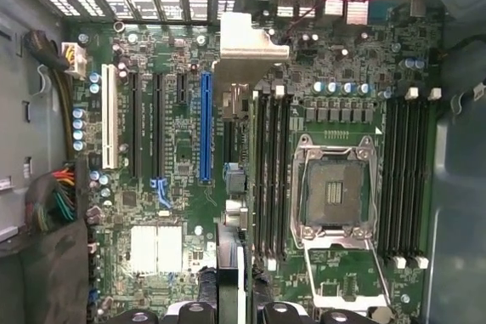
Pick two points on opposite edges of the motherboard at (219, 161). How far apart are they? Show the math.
True size ~ 30.3 cm
Opposite edges: (89, 158), (430, 167)
Apparent size = sqrt((430 - 89)**2 + (167 - 158)**2) = 341 px
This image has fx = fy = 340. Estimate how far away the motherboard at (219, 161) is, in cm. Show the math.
Distance from the camera = focal length * true size / apparent size = 340 * 30.3 / 341 = 30.2 cm
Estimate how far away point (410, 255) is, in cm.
29.3
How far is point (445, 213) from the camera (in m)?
0.287
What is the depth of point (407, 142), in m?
0.296
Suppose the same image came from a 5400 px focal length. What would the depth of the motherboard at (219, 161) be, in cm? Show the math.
Distance from the camera = focal length * true size / apparent size = 5400 * 30.3 / 341 = 479.8 cm
